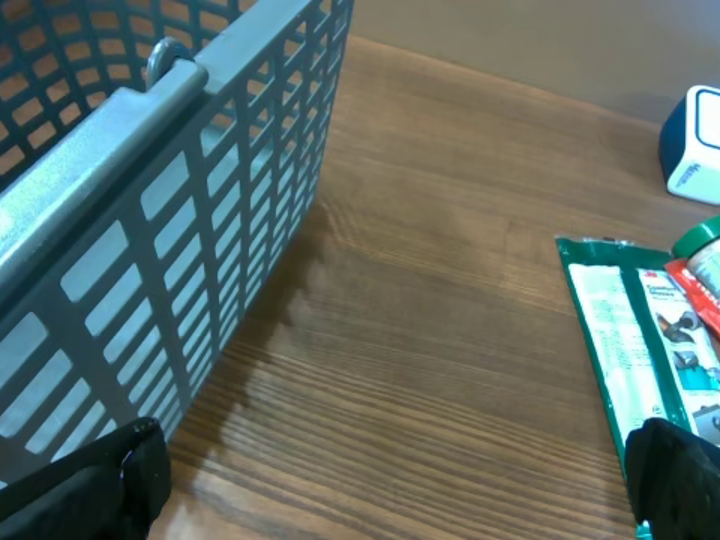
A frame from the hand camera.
Of point [86, 378] and point [618, 275], the camera is closer to point [86, 378].
Weighing point [681, 80] against point [452, 395] for camera distance, the nearer is point [452, 395].
Looking through the camera, point [386, 308] is about 433 millimeters away.
Point [383, 275] has a depth from the camera of 454 millimeters.
In the real scene, point [383, 275] and point [618, 275] are separated by 242 millimeters, point to point.
From the lens, point [617, 156] is about 603 millimeters away.
